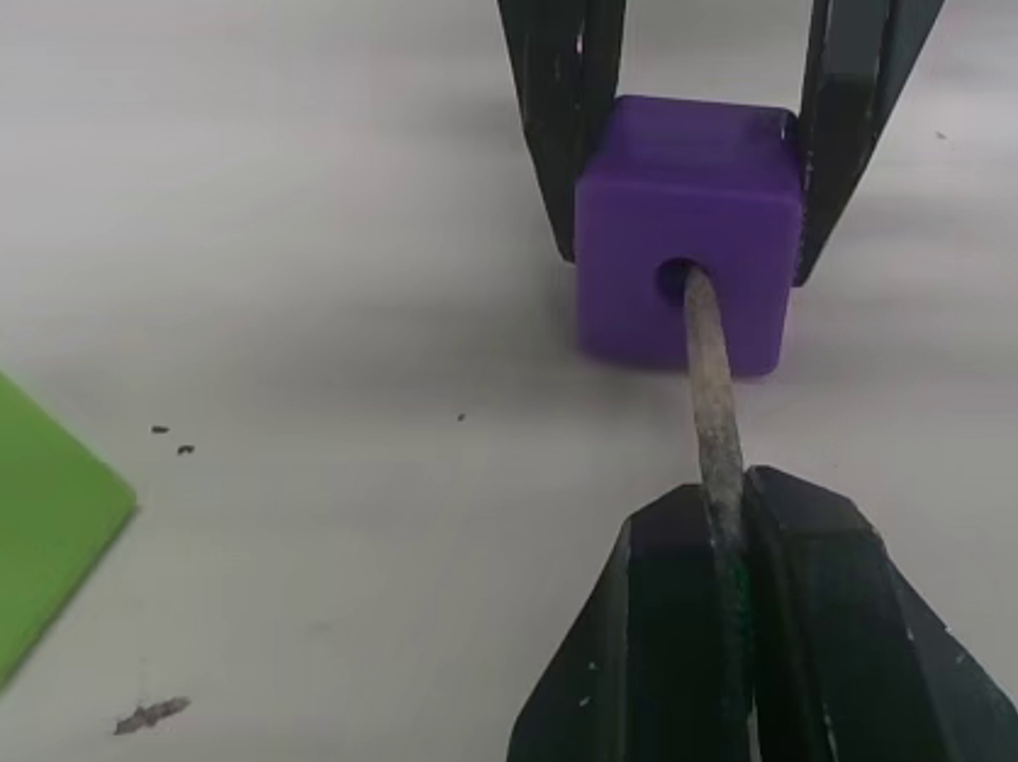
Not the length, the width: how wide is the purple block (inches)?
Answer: 1.1in
